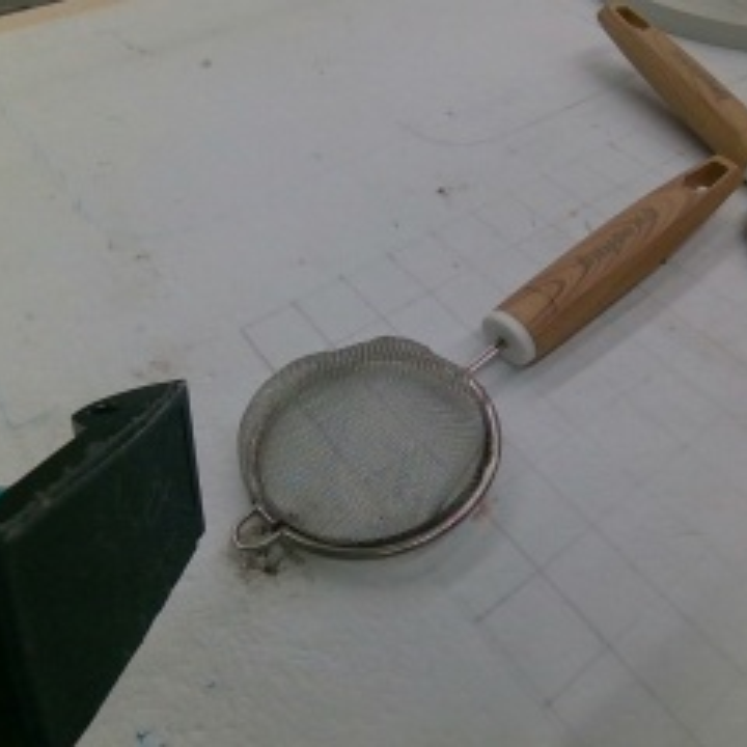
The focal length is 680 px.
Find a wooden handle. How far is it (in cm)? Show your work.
Position in the image: (602, 269)
Endpoints: (597, 231), (636, 281)
Apparent size = sqrt((636 - 597)**2 + (281 - 231)**2) = 63 px
Physical size ~ 2.1 cm
Distance from the camera = focal length * physical size / apparent size = 680 * 2.1 / 63 = 22.7 cm
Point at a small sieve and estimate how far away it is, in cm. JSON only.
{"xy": [368, 434], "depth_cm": 19.5}
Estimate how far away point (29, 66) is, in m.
0.326
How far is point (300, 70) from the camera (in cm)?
32.9
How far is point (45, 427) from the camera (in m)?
0.194
